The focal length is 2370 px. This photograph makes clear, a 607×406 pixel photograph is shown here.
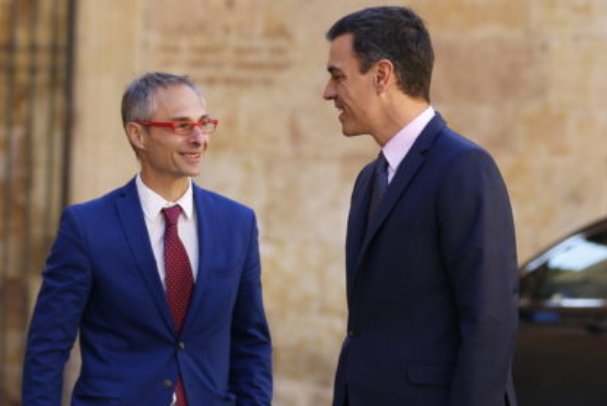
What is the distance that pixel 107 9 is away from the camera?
54.6 ft

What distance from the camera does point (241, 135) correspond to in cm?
1652

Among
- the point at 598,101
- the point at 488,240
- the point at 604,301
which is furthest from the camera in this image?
the point at 598,101

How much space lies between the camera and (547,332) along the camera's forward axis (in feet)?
36.5

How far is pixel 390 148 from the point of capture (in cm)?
540

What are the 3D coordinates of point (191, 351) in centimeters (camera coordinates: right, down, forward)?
(-27, 36, 580)

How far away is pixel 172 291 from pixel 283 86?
10.7m

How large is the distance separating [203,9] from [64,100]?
1.16m

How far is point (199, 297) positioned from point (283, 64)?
35.1 ft

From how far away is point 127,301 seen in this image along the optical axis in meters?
5.74

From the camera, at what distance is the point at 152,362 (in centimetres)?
575

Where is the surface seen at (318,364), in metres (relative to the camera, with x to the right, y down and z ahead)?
(0.11, 1.11, 16.42)

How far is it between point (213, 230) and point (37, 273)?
10900mm

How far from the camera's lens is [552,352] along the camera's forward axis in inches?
435

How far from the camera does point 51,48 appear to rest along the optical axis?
16740mm

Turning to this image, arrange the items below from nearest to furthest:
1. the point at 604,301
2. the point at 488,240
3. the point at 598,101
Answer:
the point at 488,240, the point at 604,301, the point at 598,101

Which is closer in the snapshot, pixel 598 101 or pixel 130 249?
pixel 130 249

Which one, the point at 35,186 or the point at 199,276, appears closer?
the point at 199,276

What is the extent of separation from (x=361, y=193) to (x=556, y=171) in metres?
10.6

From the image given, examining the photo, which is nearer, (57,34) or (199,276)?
(199,276)

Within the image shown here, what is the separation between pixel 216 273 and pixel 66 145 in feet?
36.0

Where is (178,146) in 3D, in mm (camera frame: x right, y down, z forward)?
(-303, -137, 5781)

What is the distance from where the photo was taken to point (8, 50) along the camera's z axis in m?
16.8
